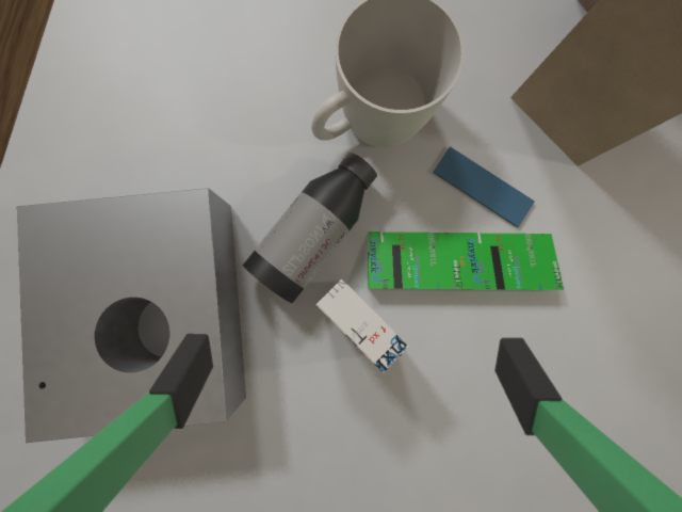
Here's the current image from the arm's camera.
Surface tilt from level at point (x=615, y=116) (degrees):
90
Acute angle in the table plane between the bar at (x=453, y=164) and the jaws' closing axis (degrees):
33
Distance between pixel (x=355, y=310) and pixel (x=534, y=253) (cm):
17.8
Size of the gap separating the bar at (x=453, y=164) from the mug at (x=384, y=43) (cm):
3.0
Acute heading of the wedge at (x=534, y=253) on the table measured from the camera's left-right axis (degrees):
1
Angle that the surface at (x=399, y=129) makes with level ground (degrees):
86
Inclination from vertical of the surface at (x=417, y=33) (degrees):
4
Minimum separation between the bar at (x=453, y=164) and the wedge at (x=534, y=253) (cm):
0.5
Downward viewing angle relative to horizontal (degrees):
85
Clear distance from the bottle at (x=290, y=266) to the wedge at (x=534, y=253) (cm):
1.9
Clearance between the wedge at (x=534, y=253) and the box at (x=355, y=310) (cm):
1.2
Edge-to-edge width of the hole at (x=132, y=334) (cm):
5.1
